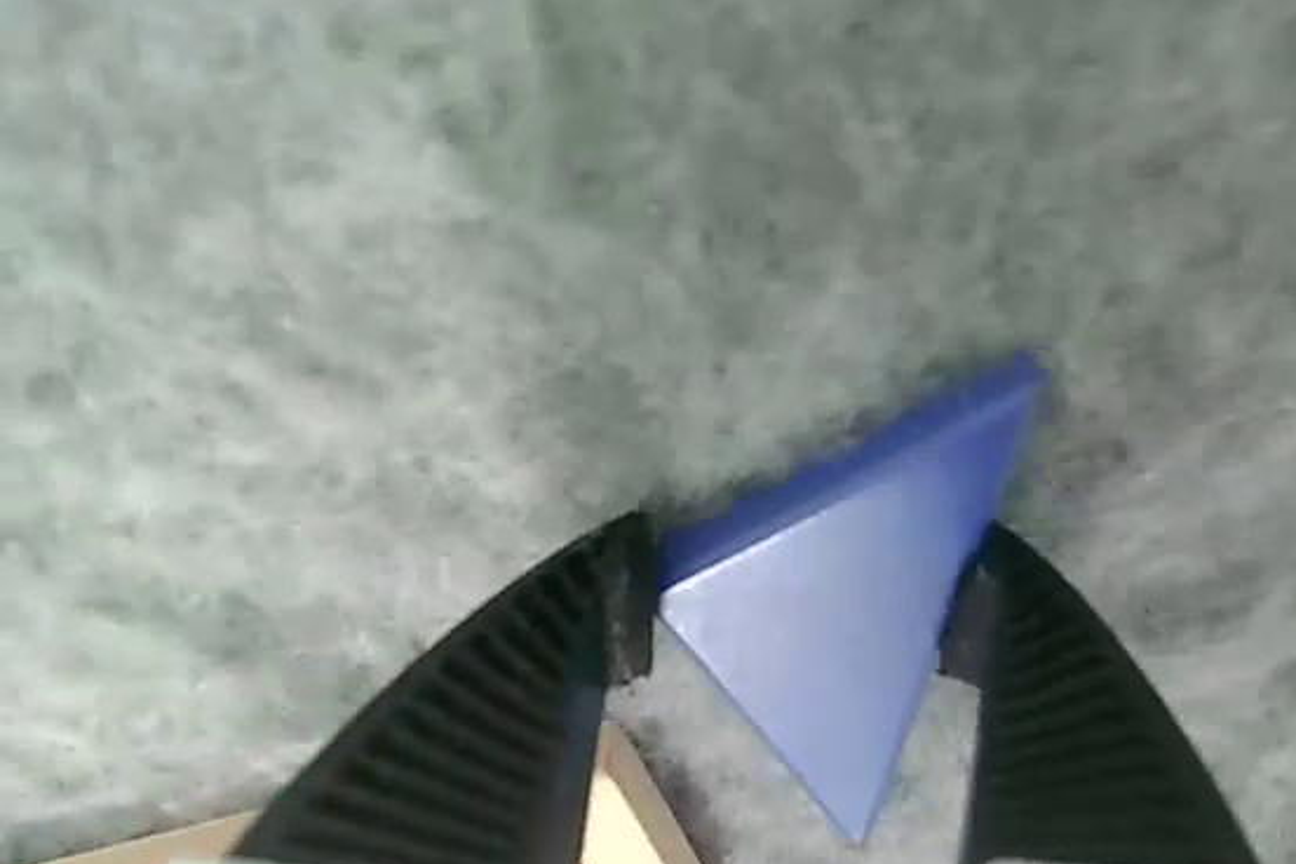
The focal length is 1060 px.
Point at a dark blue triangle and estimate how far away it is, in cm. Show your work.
Location: (834, 621)
Endpoints: (723, 512), (955, 603)
Apparent size = √((955 − 723)² + (603 − 512)²) = 249 px
True size ≈ 2.7 cm
Depth = focal length × true size / apparent size = 1060 × 2.7 / 249 = 11.5 cm
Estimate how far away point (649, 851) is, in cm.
13.1
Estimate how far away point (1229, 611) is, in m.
0.12
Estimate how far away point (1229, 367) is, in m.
0.11
